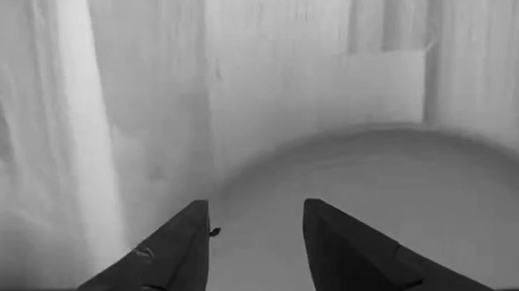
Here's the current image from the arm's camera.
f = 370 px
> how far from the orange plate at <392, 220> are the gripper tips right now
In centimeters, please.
That's about 8.0cm.
